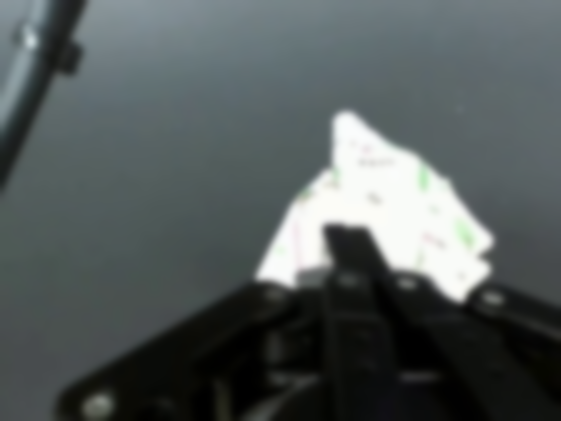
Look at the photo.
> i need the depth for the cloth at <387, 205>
21.0 centimeters.
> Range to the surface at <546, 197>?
44.0 centimeters.
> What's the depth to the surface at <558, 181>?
43.5 centimeters.
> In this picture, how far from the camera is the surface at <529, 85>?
41.7 centimeters.
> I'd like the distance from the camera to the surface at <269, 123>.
45.8 centimeters.
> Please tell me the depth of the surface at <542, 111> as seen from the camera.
42.1 centimeters.
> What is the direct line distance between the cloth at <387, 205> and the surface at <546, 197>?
29.0 centimeters.
